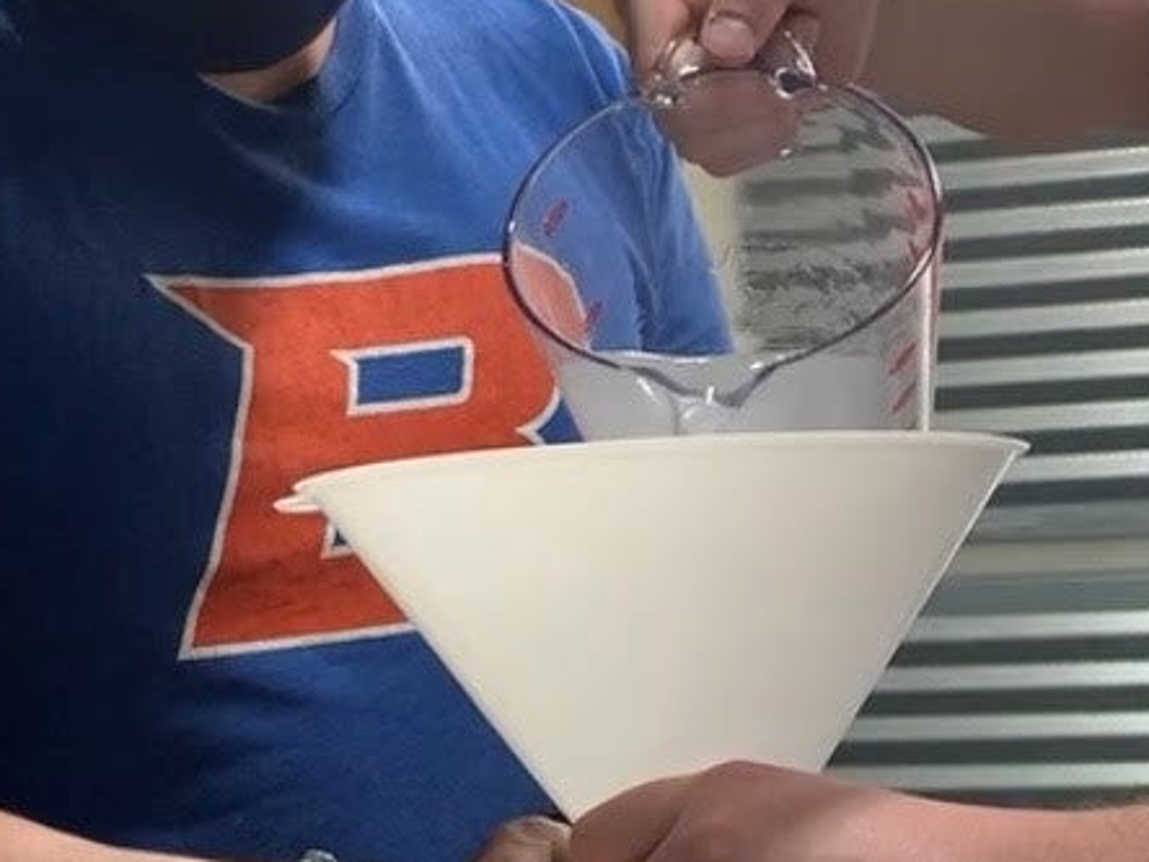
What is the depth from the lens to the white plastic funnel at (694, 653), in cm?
84.2
